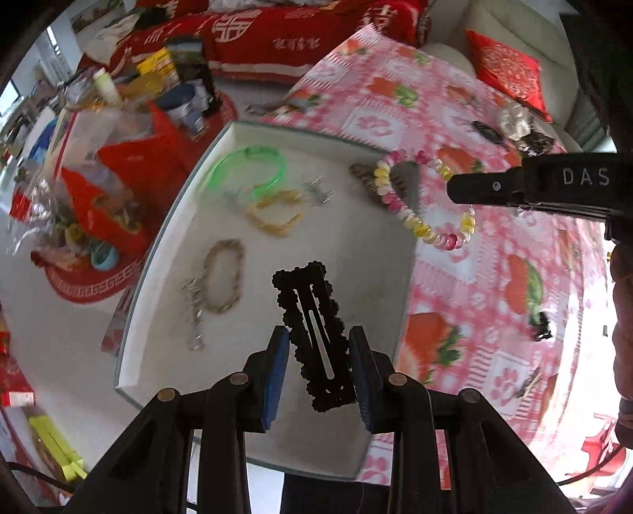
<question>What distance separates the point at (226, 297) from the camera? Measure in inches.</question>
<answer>I'd say 7.7 inches.</answer>
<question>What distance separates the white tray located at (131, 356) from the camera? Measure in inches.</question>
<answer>I'd say 6.2 inches.</answer>
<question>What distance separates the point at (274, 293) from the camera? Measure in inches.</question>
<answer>I'd say 7.9 inches.</answer>
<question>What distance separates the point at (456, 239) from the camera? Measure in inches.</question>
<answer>I'd say 4.7 inches.</answer>
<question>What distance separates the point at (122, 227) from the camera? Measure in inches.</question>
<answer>I'd say 12.9 inches.</answer>
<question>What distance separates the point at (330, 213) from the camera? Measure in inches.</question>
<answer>I'd say 8.8 inches.</answer>
